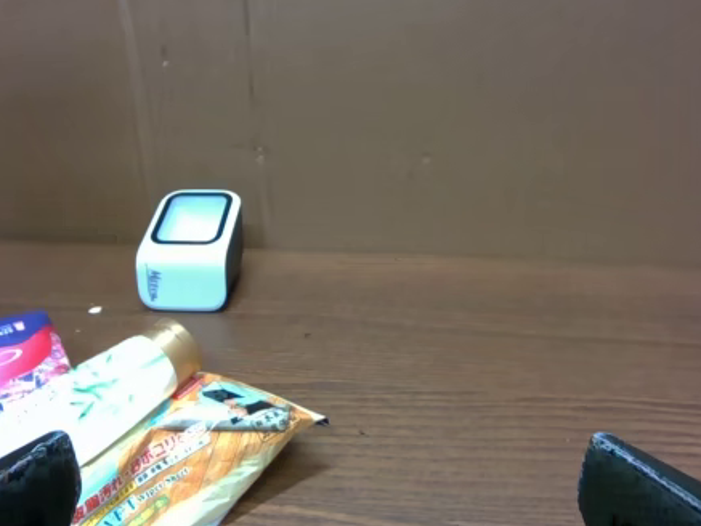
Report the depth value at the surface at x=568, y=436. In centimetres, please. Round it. 36 cm.
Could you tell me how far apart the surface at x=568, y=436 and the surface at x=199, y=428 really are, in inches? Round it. 10 in.
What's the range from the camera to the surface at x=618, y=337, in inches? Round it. 18 in.
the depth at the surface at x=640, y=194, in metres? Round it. 0.58 m.
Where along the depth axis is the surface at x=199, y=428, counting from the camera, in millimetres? 289 mm.
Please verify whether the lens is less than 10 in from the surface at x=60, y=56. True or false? False.
